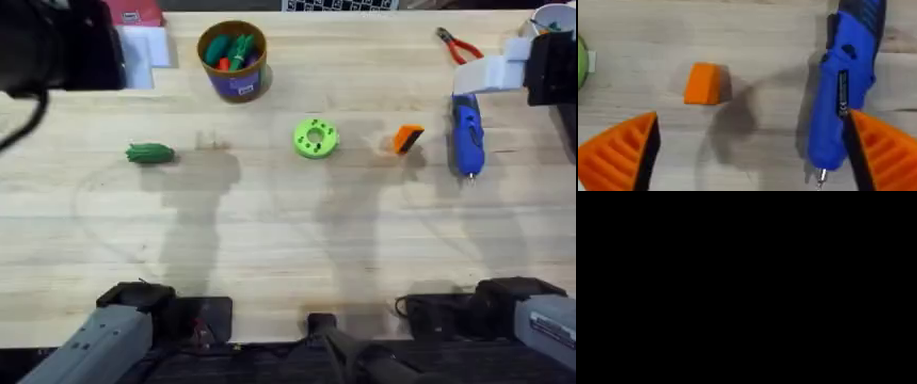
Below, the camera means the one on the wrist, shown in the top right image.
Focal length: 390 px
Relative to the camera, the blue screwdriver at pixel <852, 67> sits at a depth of 36.6 centimeters.
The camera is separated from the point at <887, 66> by 40.6 centimeters.
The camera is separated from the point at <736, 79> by 41.0 centimeters.
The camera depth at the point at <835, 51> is 37.2 centimeters.
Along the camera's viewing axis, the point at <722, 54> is 41.1 centimeters out.
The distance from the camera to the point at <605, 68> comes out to 41.4 centimeters.
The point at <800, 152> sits 40.6 centimeters from the camera.
